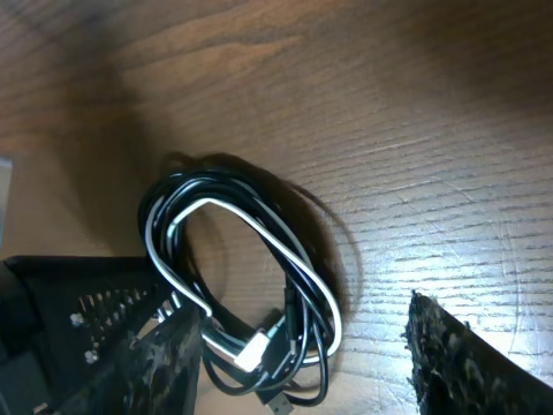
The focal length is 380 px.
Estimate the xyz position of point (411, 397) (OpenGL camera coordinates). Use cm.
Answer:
(6.9, -9.7, -18.6)

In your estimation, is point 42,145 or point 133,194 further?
point 42,145

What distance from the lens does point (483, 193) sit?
5.74 inches

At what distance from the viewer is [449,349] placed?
2.91 inches

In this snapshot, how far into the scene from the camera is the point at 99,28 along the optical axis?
225 mm

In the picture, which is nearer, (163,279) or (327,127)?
(327,127)

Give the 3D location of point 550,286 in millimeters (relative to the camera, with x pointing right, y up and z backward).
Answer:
(109, -31, -142)

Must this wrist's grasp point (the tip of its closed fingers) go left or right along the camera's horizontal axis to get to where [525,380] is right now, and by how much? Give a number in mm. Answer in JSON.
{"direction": "right", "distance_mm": 35}

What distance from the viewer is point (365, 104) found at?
16.0 centimetres

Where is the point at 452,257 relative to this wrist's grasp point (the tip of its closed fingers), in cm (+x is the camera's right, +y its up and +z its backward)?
(7.2, 1.3, -6.4)

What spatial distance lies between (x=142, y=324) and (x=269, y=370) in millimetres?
77

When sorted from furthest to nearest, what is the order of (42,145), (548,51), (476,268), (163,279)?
(42,145) > (163,279) > (476,268) > (548,51)

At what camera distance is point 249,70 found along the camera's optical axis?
184 millimetres

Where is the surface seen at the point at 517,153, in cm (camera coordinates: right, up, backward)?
(9.1, 2.0, -13.6)

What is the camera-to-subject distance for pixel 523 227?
142 mm

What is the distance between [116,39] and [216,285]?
15.7cm

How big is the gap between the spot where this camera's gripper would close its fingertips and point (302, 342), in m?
0.107

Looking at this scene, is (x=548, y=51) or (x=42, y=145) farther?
(x=42, y=145)

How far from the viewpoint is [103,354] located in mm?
196

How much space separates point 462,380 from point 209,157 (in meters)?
0.170

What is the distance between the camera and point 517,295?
14.9cm

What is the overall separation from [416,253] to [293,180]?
68 millimetres

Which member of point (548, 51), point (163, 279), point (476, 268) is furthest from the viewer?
point (163, 279)

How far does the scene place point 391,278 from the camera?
17.5 cm

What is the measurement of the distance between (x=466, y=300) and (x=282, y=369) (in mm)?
104

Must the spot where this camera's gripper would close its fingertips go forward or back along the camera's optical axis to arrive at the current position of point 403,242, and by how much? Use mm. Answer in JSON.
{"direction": "forward", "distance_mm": 73}

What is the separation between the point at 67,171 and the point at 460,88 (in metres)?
0.263
